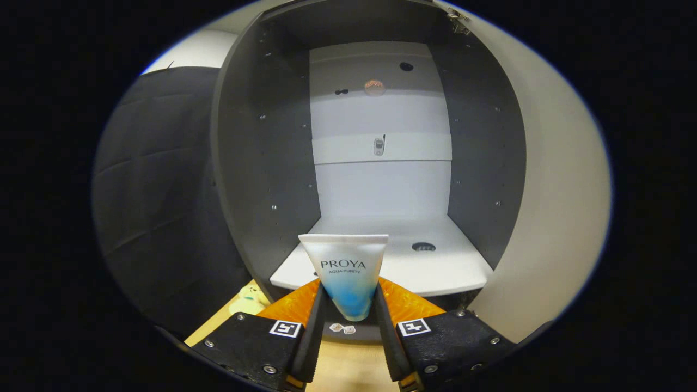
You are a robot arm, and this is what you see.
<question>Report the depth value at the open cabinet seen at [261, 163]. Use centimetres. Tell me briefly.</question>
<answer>Around 22.7 cm.</answer>
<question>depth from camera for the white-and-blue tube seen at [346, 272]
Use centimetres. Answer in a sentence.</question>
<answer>The camera is 10.6 cm from the white-and-blue tube seen at [346, 272].</answer>
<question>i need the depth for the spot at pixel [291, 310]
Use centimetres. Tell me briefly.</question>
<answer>Maybe 8.6 cm.</answer>
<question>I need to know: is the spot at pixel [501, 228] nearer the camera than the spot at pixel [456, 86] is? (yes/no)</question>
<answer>yes</answer>
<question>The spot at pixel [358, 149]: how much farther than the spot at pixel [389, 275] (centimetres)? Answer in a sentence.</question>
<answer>The gap is 17.4 cm.</answer>
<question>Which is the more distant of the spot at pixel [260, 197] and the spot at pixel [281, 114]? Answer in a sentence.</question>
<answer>The more distant is the spot at pixel [281, 114].</answer>
